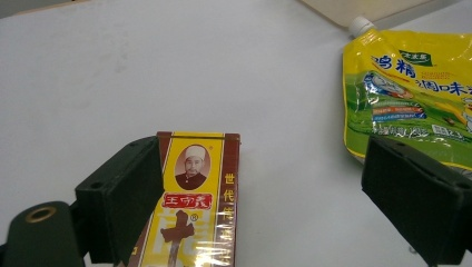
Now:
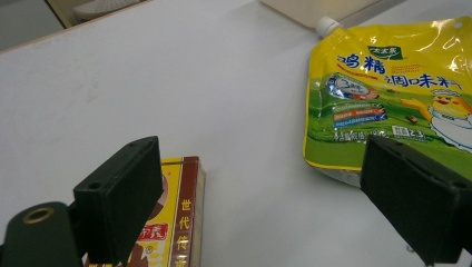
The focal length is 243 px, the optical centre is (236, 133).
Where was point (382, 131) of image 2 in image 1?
[422, 129]
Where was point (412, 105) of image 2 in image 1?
[446, 108]
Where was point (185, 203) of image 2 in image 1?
[228, 176]
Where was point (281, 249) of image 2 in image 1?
[315, 231]
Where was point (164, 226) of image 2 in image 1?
[208, 196]
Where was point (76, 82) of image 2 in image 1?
[103, 51]
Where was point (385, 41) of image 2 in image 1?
[416, 47]
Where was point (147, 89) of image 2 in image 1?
[178, 66]
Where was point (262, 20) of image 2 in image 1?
[293, 13]
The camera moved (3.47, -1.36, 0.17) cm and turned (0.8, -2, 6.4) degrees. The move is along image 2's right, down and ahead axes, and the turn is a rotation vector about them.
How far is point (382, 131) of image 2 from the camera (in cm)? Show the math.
Match in image 1: (422, 129)
Lens distortion: small
Corrected for the turn = (422, 129) rotated by (-0.8, 2, -6.4) degrees = (434, 111)
Parallax in x = 434 - 382 = 52 px
Pixels from centre = 434 - 236 = 198 px
Depth = (focal length * move right - pixels from centre * move ahead) / parallax = (243 * 3.47 - 198 * 0.17) / 52 = (843.21 - 33.66) / 52 = 809.55 / 52 = 15.6 cm
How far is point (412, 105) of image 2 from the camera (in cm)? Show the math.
Match in image 1: (446, 108)
Lens distortion: small
Corrected for the turn = (446, 108) rotated by (-0.8, 2, -6.4) degrees = (457, 86)
Parallax in x = 457 - 412 = 45 px
Pixels from centre = 457 - 236 = 221 px
Depth = (focal length * move right - pixels from centre * move ahead) / parallax = (243 * 3.47 - 221 * 0.17) / 45 = (843.21 - 37.57) / 45 = 805.64 / 45 = 17.9 cm
